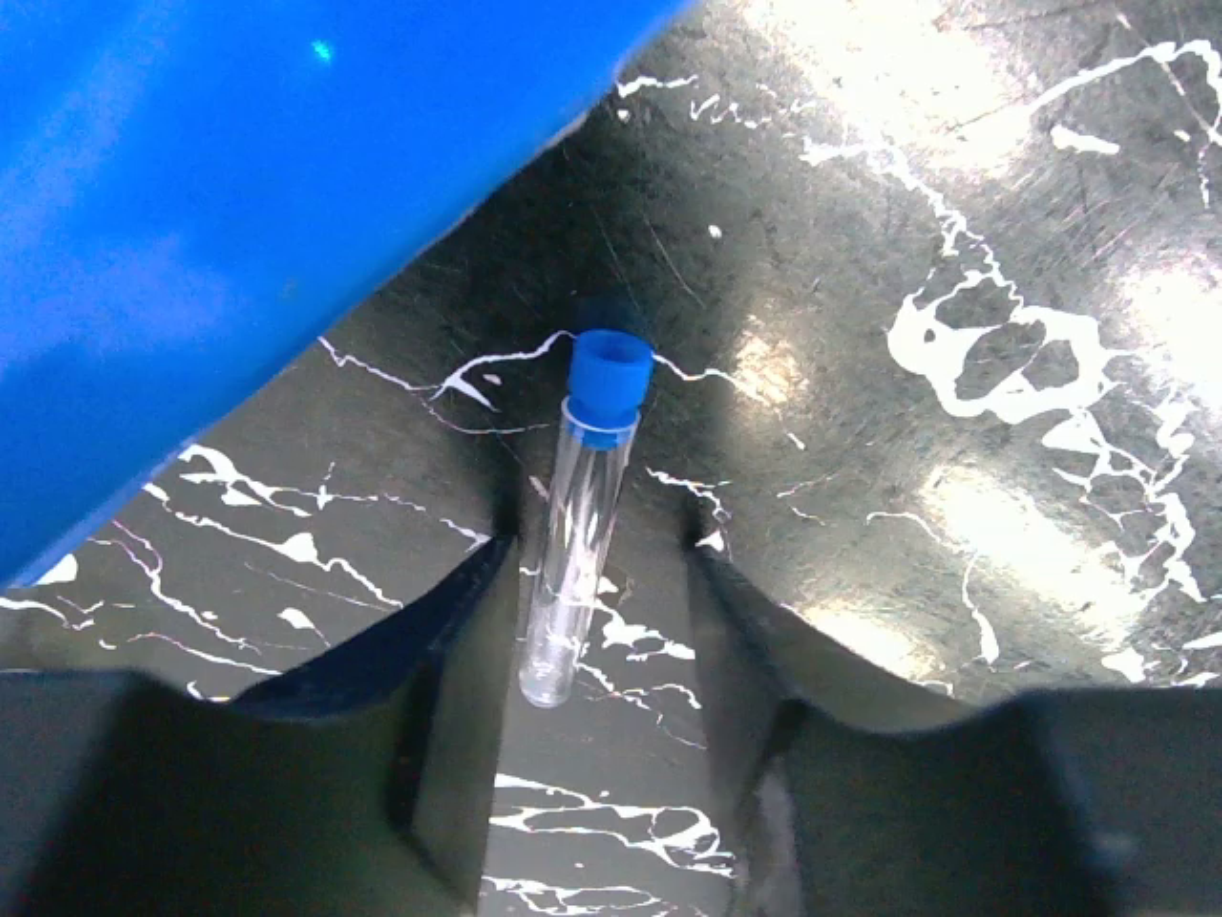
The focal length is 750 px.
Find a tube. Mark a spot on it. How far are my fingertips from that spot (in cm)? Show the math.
Where the fingertips would meet: pixel (604, 562), depth: about 14.9 cm
Tube: pixel (613, 362), depth: about 11.1 cm
Forward = object depth - fingertip depth = 11.1 - 14.9 = -3.8 cm
Right of the fingertips: about 0.2 cm
Down from the fingertips: about -3.5 cm
Distance = sqrt(forward^2 + right^2 + down^2) = sqrt((-3.8)^2 + 0.2^2 + (-3.5)^2) = 5.2 cm
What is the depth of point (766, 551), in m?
0.152
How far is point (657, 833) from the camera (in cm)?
21.5
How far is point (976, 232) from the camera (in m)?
0.115
